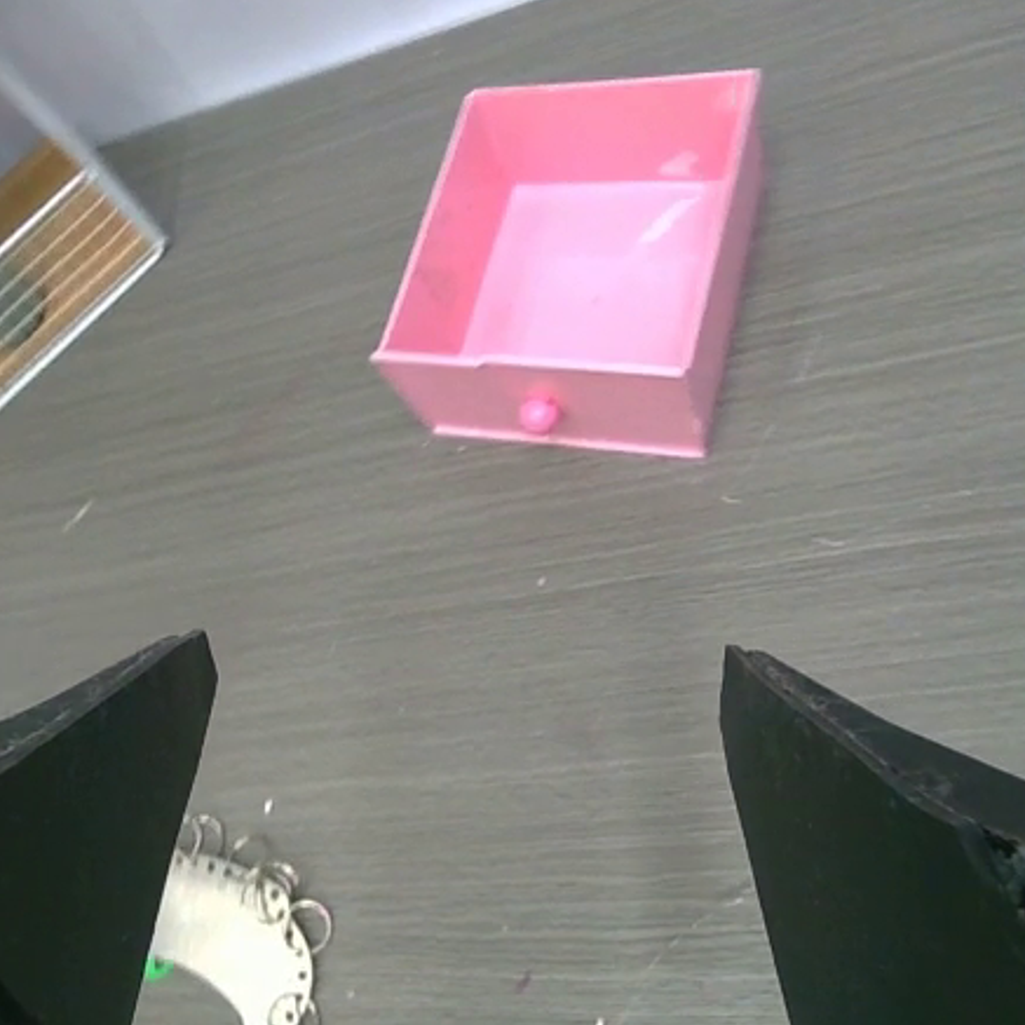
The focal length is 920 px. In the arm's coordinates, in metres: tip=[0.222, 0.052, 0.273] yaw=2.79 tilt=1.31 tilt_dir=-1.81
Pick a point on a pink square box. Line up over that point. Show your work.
Pink square box: pixel (580, 263)
Where the gripper would land: (708, 846)
Error right in the picture ≈ -0.039 m
Error up in the picture ≈ 0.303 m
Picture right, in the arm's axes = (cos(yaw), sin(yaw)) = (cos(2.79), sin(2.79)) = (-0.939, 0.344)
Picture up, in the arm's axes = (-sin(yaw), cos(yaw)) = (-0.344, -0.939)
Move = error right · picture right + error up · picture up = -0.039 · (-0.939, 0.344) + 0.303 · (-0.344, -0.939) = (-0.068, -0.298) m
New position = tip + move = (0.222, 0.052) + (-0.068, -0.298) = (0.154, -0.246) m
Distance to move = √((-0.068)² + (-0.298)²) = 0.306 m
Lined up before moving (within 0.02 m)? 0.306 ≥ 0.02, so no
